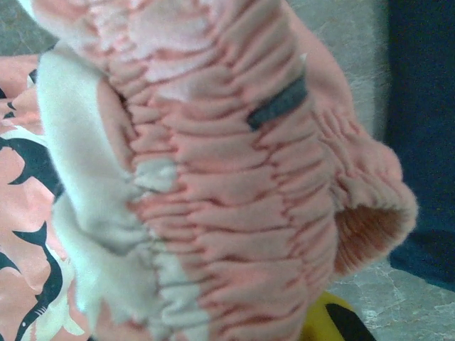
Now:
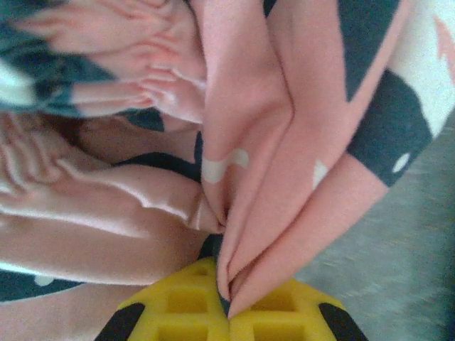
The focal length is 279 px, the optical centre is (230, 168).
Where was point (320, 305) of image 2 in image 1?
on the gripper
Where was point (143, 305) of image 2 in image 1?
on the gripper
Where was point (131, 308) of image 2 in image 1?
on the gripper
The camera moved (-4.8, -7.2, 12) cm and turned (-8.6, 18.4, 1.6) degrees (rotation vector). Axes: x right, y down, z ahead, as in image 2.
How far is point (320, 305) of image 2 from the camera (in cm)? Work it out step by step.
Same point in image 1: it moves with the camera, so can't triangulate
Depth: about 6.2 cm
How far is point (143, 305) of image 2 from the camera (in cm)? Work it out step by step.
Same point in image 1: it moves with the camera, so can't triangulate
Depth: about 6.3 cm
